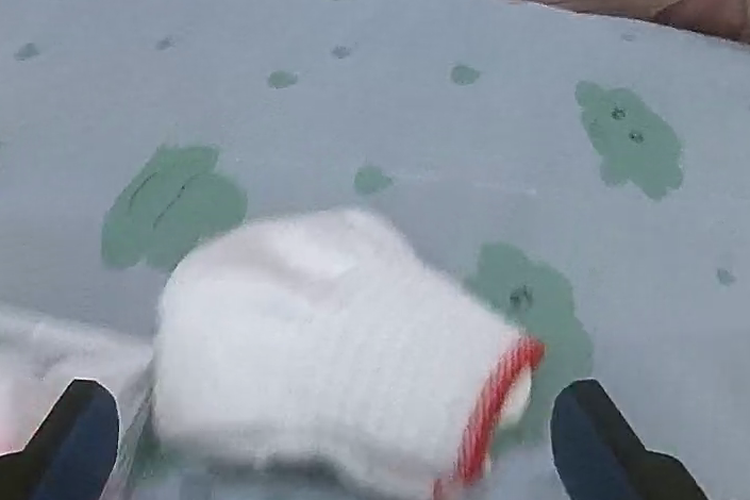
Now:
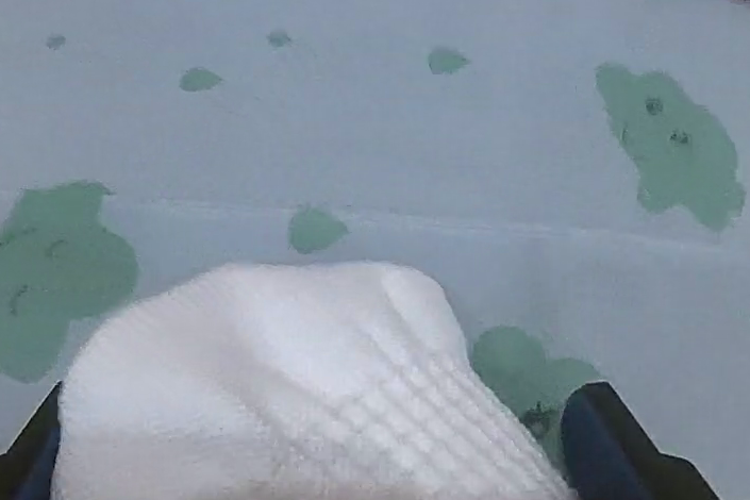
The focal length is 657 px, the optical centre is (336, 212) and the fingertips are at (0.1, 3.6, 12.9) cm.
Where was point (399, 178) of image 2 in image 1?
[430, 151]
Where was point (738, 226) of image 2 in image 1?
[676, 198]
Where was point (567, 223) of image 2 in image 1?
[548, 189]
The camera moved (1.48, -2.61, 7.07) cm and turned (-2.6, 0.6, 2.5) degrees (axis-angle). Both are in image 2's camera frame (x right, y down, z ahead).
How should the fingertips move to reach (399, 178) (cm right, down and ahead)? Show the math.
Same point in image 1: (430, 151)
Lens distortion: small
With the camera's turn undone = (430, 151) rotated by (2.6, -0.6, -2.5) degrees = (420, 117)
Shift in y = 117 − 178 = -61 px
Pixels from centre = 117 − 212 = -95 px
Depth = (focal length × move down − pixels from centre × move ahead) ÷ shift = (657 × (-2.61) − (-95) × 7.07) ÷ (-61) = (-1714.77 − (-671.65)) ÷ (-61) = -1043.12 ÷ (-61) = 17.1 cm
Right of the camera = (x − centre x) × depth ÷ focal length = (399 − 336) × 17.1 ÷ 657 = 1.6 cm
Down from the camera = (y − centre y) × depth ÷ focal length = (178 − 212) × 17.1 ÷ 657 = -0.9 cm
Offset = (right, down, depth) − fingertips = (1.6, -0.9, 17.1) − (0.1, 3.6, 12.9) = (1.5, -4.5, 4.2) cm
Is that point where the fingertips would close? no
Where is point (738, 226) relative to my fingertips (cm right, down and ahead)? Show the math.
Same point in image 1: (676, 198)
Lens distortion: too large to triangulate
Depth by eye ≈ 16.3 cm
Right of the camera ≈ 11.5 cm
Down from the camera ≈ 0.4 cm
Offset = (right, down, depth) − fingertips = (11.5, 0.4, 16.3) − (0.1, 3.6, 12.9) = (11.4, -3.2, 3.4) cm
Is that point where the fingertips would close? no
